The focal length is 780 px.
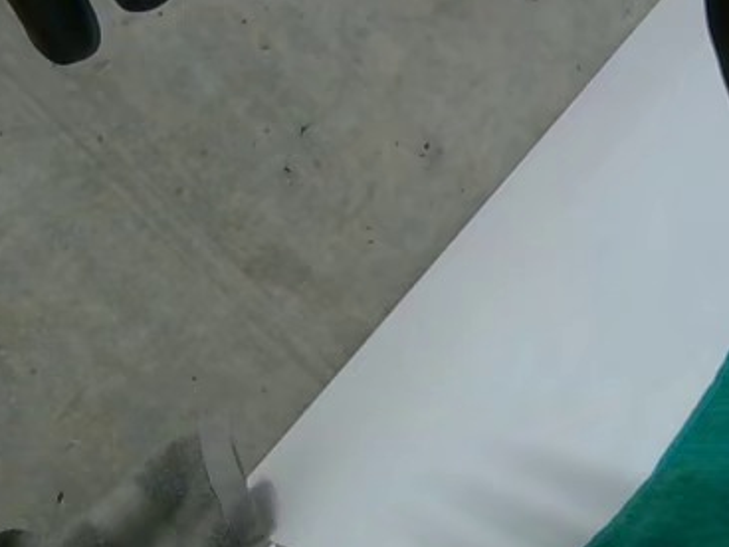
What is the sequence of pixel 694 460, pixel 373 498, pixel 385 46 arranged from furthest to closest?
pixel 385 46
pixel 373 498
pixel 694 460

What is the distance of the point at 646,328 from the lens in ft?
1.193

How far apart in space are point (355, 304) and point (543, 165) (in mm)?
205

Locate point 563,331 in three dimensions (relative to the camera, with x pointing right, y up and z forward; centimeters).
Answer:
(10.7, -3.1, 42.1)

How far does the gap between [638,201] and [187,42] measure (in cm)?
38.8

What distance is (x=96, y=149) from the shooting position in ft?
2.012

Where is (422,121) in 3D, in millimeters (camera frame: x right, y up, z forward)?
(54, 141, 716)

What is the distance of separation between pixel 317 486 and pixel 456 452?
14.2 centimetres

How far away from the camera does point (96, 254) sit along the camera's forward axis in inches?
24.05

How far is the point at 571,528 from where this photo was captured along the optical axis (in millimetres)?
301

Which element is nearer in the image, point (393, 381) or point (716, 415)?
point (716, 415)

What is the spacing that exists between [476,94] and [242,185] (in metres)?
0.246

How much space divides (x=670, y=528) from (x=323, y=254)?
17.93 inches

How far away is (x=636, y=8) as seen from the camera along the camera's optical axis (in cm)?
81.1

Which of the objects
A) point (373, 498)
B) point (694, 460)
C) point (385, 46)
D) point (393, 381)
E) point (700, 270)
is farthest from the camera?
point (385, 46)

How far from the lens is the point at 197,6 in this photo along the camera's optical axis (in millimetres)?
646

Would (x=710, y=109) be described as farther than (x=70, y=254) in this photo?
No

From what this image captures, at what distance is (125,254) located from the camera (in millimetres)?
619

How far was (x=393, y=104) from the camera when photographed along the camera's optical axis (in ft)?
2.316

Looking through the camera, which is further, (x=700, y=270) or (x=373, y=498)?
(x=373, y=498)

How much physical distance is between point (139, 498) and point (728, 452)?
0.382 metres

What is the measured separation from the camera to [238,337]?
64.9 cm

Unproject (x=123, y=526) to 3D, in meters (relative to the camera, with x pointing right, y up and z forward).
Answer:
(-0.155, -0.162, 0.510)
